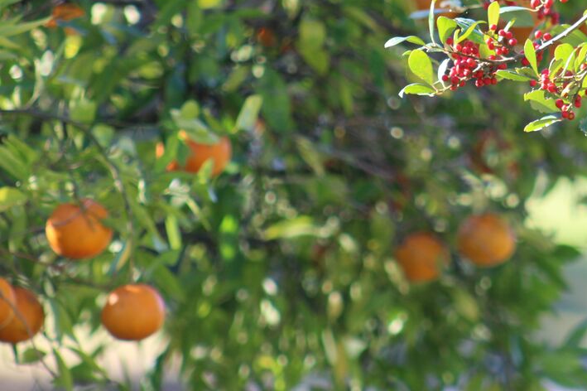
What's the depth of the cluster of red berry seen at (471, 65) in this frame? [centimetres]
approximately 120 centimetres
What's the depth of the surface at (269, 229) in this frame? [centimetres]
approximately 185 centimetres
What's the depth of the ripe orange on branch seen at (201, 155) in this frame? [centimetres]
approximately 171 centimetres
What's the depth of the surface at (357, 239) in this frame? [centimetres]
approximately 192 centimetres
What's the depth of the surface at (326, 16) in this frame? [centimetres]
approximately 178 centimetres
